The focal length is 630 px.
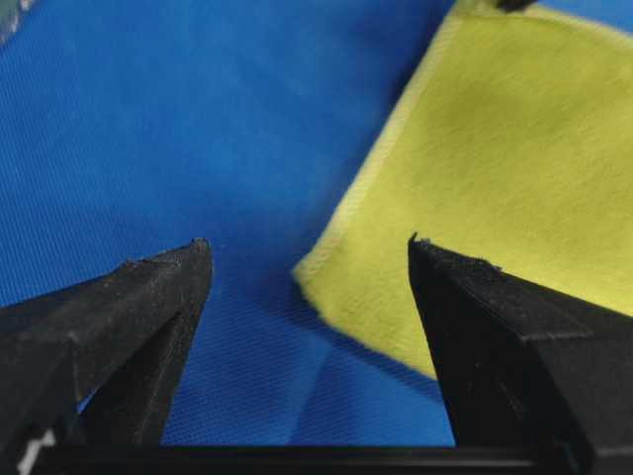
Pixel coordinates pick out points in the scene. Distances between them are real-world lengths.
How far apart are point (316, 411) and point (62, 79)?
133 millimetres

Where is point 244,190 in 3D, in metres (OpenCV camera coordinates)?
(-0.018, -0.013, 0.192)

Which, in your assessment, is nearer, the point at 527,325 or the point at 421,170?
the point at 527,325

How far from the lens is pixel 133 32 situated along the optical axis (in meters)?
0.21

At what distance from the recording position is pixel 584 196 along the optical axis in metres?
0.18

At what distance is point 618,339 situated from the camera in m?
0.09

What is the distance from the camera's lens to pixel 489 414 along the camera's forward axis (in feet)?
0.41

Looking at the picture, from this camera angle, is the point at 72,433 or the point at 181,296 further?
the point at 181,296

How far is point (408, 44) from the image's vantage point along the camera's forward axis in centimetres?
21.4

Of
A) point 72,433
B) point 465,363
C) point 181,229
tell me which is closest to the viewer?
point 72,433

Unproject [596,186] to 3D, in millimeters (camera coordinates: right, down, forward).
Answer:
(86, -14, 185)

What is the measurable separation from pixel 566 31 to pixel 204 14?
0.12m

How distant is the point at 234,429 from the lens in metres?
0.17

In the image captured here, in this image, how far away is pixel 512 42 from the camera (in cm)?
20.7

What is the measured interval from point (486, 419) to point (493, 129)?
0.10 metres

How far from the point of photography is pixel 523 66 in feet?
0.67

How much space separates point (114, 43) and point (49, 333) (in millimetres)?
143

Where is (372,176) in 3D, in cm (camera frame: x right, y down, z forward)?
(2.0, -1.7, 19.2)

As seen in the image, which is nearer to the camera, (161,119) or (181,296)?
(181,296)

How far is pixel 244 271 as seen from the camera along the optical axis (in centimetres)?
18.2

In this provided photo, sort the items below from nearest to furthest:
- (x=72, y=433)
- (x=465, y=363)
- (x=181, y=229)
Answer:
(x=72, y=433), (x=465, y=363), (x=181, y=229)

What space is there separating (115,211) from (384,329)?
0.09 metres
